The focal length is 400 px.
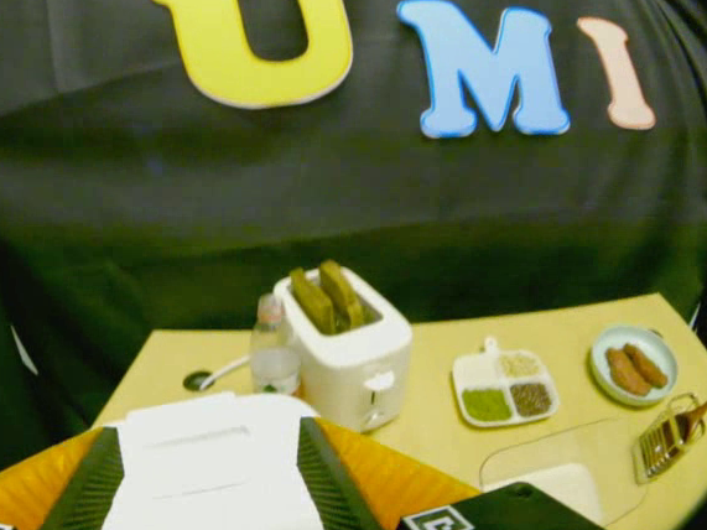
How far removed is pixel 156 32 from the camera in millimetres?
431

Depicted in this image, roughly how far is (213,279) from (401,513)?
0.580m

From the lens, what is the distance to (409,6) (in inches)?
18.82

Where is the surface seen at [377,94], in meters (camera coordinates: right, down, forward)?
(0.052, -0.270, 0.525)

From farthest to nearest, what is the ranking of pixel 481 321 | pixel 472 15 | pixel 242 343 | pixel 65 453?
pixel 481 321 → pixel 242 343 → pixel 472 15 → pixel 65 453

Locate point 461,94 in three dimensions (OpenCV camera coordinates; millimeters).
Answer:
(194, -290, 563)

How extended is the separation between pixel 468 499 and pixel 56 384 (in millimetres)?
883

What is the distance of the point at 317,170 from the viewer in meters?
0.569

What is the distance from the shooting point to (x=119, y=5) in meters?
0.396

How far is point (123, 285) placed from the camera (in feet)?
1.884

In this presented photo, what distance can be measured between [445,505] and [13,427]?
88.0cm

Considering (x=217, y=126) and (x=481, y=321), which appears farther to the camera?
(x=481, y=321)

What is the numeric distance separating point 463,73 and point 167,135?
1.557 ft

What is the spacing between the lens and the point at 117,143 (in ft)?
1.583

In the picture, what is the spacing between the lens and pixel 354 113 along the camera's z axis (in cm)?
53.9

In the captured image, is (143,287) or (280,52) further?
(143,287)

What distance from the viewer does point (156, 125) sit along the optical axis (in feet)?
1.604

